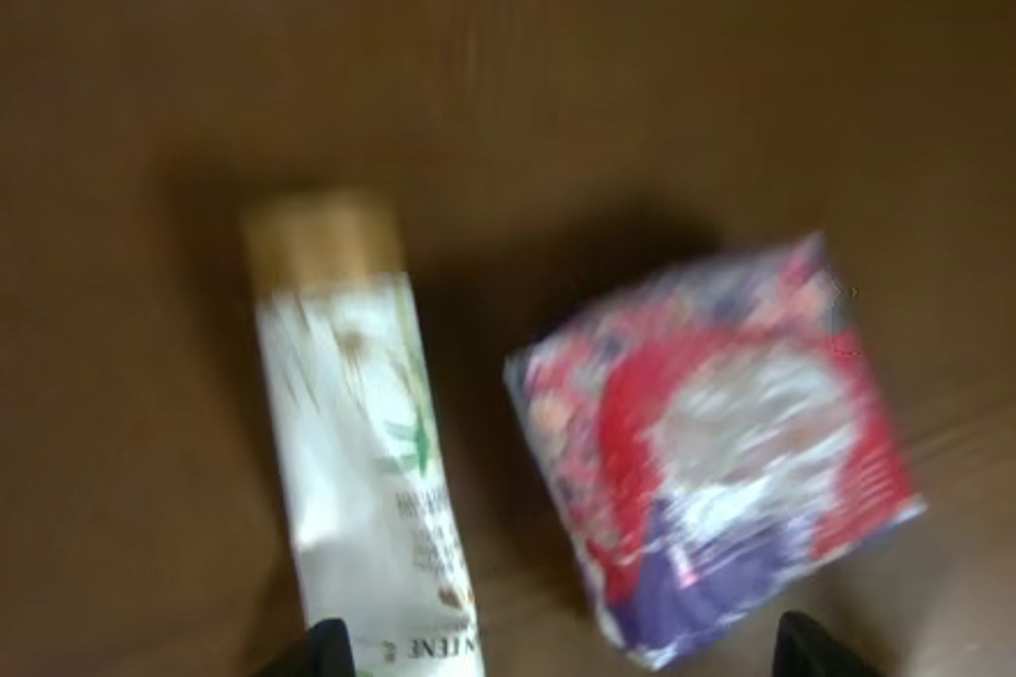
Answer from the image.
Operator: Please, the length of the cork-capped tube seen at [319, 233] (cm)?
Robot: That's around 4.3 cm.
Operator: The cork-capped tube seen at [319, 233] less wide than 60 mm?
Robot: yes
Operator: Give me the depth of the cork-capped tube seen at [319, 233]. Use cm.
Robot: 21.7 cm, roughly.
